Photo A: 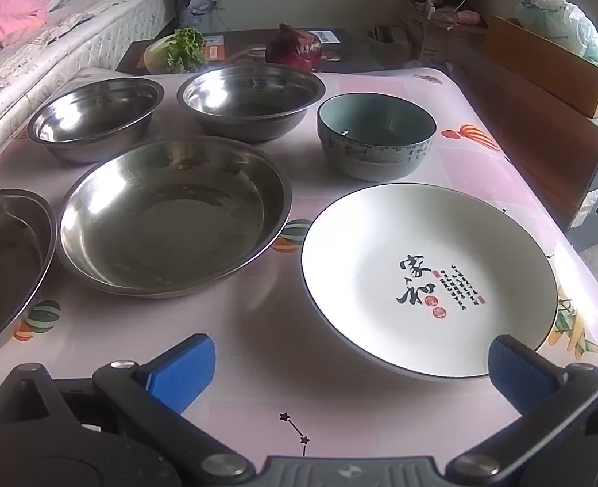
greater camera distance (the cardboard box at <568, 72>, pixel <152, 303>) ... the cardboard box at <568, 72>
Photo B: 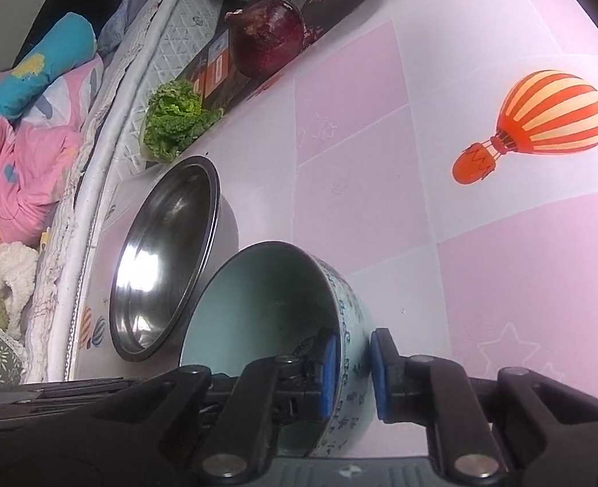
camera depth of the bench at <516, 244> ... 17.1 cm
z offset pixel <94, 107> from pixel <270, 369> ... 89.0 cm
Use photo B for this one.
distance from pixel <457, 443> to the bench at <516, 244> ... 13.5 cm
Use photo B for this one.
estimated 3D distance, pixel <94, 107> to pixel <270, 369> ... 110.1 cm
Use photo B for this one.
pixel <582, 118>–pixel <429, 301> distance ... 12.2 cm
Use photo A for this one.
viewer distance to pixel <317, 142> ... 46.0 cm
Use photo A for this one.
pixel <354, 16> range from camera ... 182.7 cm
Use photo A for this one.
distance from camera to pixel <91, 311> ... 28.8 cm
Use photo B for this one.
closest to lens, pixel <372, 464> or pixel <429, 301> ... pixel <372, 464>
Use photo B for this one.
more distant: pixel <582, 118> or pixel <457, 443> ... pixel <582, 118>
